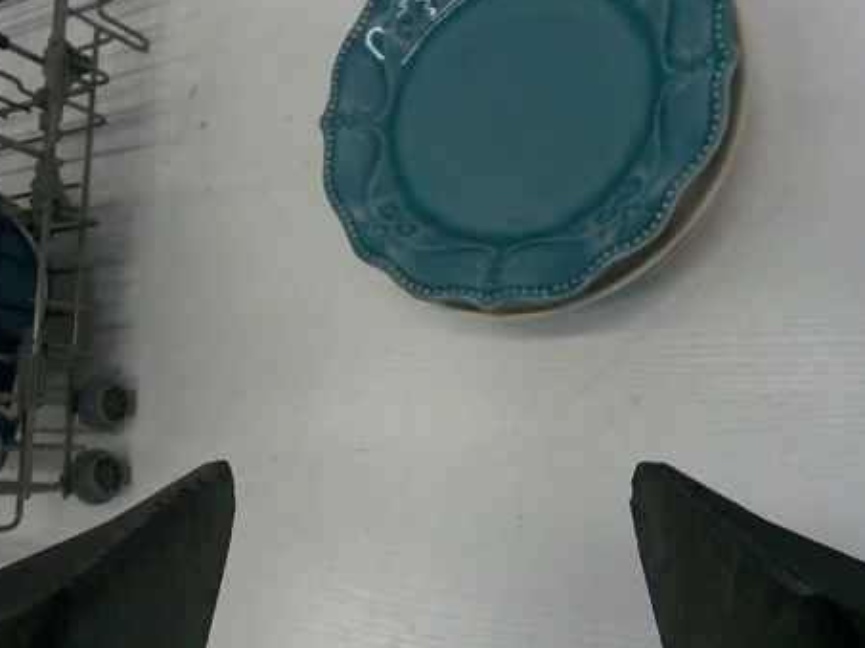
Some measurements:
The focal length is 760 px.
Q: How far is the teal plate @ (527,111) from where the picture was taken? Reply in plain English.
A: I'd estimate 35.5 cm.
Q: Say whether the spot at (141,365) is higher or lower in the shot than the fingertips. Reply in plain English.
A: In the shot, the spot at (141,365) appears higher than the fingertips.
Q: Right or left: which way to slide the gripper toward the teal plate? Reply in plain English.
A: The teal plate? right.
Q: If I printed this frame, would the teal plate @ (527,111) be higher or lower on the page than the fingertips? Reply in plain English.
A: In the frame, the teal plate @ (527,111) appears higher than the fingertips.
